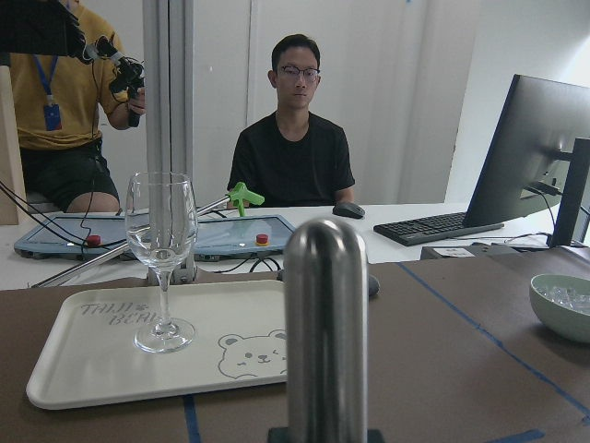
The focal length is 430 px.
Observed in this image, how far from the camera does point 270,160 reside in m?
1.638

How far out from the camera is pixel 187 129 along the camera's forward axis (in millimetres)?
581

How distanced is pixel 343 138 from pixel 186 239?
4.379ft

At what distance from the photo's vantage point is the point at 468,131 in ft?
7.300

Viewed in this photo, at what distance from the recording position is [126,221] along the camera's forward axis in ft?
1.487

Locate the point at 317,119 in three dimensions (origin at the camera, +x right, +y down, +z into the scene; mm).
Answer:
(88, -417, 1713)

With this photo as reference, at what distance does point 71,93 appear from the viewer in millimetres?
1532

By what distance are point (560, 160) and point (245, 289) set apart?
2.723ft

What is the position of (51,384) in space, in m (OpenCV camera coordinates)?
(-0.243, 0.160, 0.425)

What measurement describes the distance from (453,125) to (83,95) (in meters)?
1.727

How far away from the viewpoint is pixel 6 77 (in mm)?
1061

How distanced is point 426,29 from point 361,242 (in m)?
2.546

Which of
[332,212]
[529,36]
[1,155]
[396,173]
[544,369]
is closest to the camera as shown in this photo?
[544,369]

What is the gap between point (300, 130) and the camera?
1.664 metres

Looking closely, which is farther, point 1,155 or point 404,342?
point 1,155

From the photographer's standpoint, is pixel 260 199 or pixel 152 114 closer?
pixel 152 114

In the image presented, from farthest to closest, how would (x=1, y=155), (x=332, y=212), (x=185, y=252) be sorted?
(x=332, y=212) → (x=1, y=155) → (x=185, y=252)

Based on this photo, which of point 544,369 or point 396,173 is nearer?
point 544,369

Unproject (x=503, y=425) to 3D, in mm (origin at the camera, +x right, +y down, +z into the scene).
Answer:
(206, 198, 422)

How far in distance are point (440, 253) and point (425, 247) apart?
42 mm

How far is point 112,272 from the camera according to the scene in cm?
89.7

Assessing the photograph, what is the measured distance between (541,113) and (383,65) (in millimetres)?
1869

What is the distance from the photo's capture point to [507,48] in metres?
2.133
